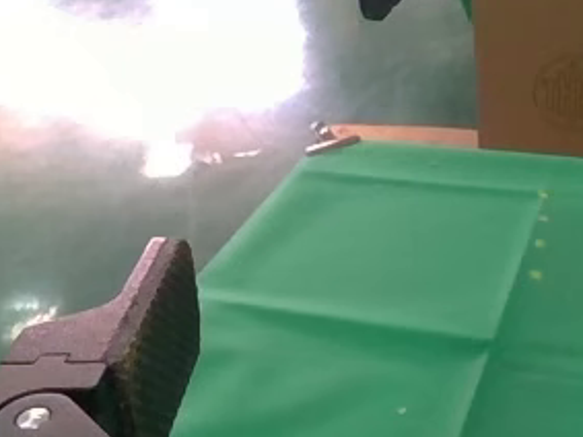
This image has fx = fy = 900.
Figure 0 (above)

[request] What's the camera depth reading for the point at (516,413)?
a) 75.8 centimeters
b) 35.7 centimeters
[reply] a
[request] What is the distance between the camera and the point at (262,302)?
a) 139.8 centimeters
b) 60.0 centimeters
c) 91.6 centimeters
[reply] c
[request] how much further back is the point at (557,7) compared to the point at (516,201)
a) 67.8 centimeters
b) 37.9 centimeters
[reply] a
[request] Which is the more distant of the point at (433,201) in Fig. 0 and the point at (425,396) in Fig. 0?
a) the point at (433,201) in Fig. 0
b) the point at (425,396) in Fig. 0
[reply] a
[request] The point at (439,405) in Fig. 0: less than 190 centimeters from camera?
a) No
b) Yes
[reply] b
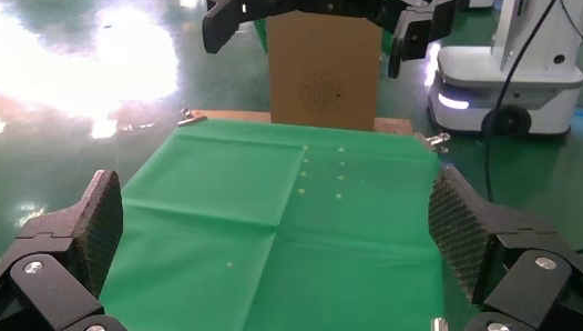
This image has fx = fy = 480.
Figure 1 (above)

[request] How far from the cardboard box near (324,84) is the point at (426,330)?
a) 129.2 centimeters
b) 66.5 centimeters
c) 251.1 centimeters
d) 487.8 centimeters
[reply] a
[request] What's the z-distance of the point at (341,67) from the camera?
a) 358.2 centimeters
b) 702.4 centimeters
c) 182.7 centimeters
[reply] c
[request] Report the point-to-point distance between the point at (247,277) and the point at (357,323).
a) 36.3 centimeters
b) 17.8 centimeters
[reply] b
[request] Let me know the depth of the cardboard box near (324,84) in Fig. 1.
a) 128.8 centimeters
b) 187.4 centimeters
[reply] b
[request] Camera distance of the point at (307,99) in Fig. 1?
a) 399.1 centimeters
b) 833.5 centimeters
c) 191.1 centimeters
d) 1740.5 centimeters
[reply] c
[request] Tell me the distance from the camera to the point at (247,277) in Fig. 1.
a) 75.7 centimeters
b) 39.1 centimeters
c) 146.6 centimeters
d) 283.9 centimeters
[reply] a
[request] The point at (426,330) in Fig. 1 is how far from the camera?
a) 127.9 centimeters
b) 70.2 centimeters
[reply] b
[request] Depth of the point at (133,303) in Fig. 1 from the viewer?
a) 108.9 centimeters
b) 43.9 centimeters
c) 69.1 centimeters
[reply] c
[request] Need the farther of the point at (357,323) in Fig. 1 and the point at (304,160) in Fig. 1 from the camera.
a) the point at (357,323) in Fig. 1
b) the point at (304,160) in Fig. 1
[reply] b
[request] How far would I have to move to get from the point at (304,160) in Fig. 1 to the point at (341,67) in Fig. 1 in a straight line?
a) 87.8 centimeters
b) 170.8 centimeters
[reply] a
